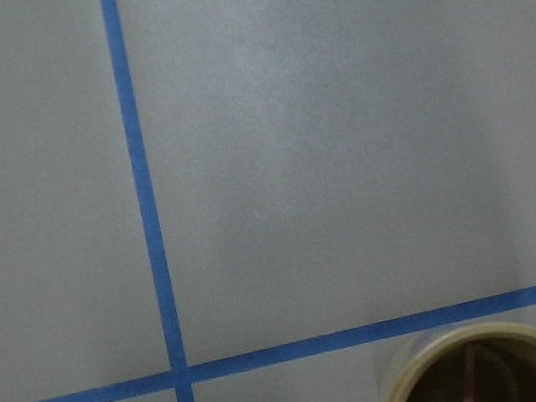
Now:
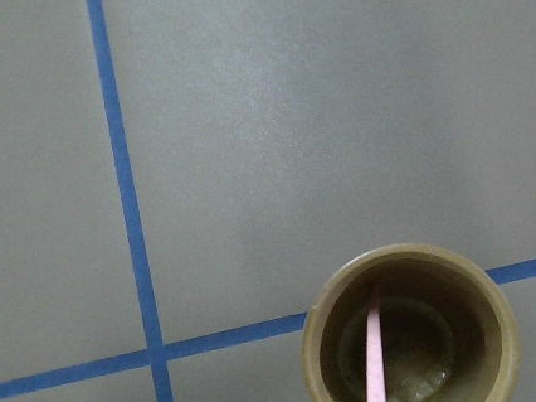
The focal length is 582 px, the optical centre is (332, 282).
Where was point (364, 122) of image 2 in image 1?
[399, 128]
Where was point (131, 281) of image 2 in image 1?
[153, 299]
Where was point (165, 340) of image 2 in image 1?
[190, 362]
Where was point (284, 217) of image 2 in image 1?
[314, 230]
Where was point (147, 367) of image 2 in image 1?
[171, 390]
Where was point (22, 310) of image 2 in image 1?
[38, 329]
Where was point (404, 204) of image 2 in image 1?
[442, 217]
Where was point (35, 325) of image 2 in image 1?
[53, 345]
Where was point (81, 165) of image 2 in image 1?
[97, 175]
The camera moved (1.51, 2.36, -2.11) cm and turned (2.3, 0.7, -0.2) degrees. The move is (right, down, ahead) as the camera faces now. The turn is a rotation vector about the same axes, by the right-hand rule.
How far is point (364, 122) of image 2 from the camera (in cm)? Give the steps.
Match in image 1: (399, 128)
Lens distortion: small
Without the rotation = (399, 128) rotated by (-2.3, -0.7, 0.2) degrees = (392, 153)
Disparity in y = 153 - 122 = 31 px
Pixels from centre = 153 - 282 = -129 px
Depth = (focal length * move down - pixels from centre * move ahead) / disparity = (582 * 2.36 - (-129) * (-2.11)) / 31 = (1373.52 - 272.19) / 31 = 1101.33 / 31 = 35.5 cm
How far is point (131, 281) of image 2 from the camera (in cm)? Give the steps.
Match in image 1: (153, 299)
Lens distortion: small
Without the rotation = (153, 299) rotated by (-2.3, -0.7, 0.2) degrees = (145, 322)
Disparity in y = 322 - 281 = 41 px
Pixels from centre = 322 - 282 = 40 px
Depth = (focal length * move down - pixels from centre * move ahead) / disparity = (582 * 2.36 - 40 * (-2.11)) / 41 = (1373.52 - (-84.4)) / 41 = 1457.92 / 41 = 35.6 cm
